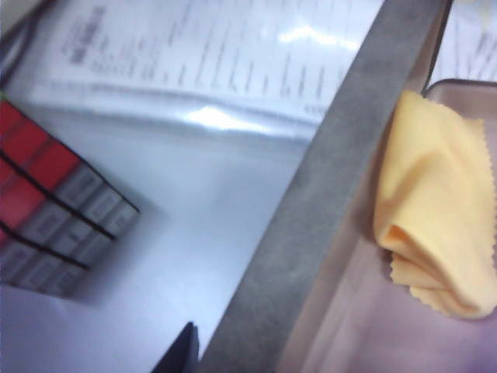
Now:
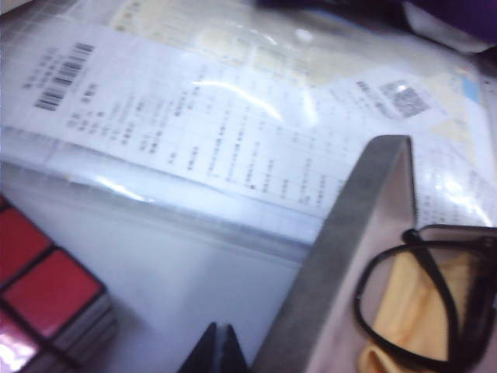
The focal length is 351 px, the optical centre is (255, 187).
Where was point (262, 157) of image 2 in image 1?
[243, 61]
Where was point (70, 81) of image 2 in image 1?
[90, 38]
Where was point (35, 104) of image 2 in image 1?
[69, 61]
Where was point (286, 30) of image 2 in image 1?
out of view
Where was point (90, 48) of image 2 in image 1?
[102, 10]
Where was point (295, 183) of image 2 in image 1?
[274, 77]
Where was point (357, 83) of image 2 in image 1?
out of view
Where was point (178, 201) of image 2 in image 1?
[174, 112]
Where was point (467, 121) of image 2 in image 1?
out of view
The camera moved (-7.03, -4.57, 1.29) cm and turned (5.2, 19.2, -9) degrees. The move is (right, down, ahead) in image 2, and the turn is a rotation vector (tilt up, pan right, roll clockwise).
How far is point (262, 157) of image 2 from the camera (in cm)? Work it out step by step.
In image 1: (243, 61)
Lens distortion: small
With the camera's turn undone = (243, 61) rotated by (-5.2, -19.2, 9) degrees = (141, 80)
Shift in x = 141 - 262 = -121 px
Pixels from centre = 141 - 255 = -114 px
Depth = (focal length · move right - pixels from centre · move ahead) / shift = (351 · (-7.03) - (-114) · 1.29) / (-121) = (-2467.53 - (-147.06)) / (-121) = -2320.47 / (-121) = 19.2 cm
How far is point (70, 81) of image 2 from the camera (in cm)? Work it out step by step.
In image 1: (90, 38)
Lens distortion: small
With the camera's turn undone = (90, 38) rotated by (-5.2, -19.2, 9) degrees = (-44, 5)
Shift in x = -44 - 70 = -114 px
Pixels from centre = -44 - 255 = -299 px
Depth = (focal length · move right - pixels from centre · move ahead) / shift = (351 · (-7.03) - (-299) · 1.29) / (-114) = (-2467.53 - (-385.71)) / (-114) = -2081.82 / (-114) = 18.3 cm
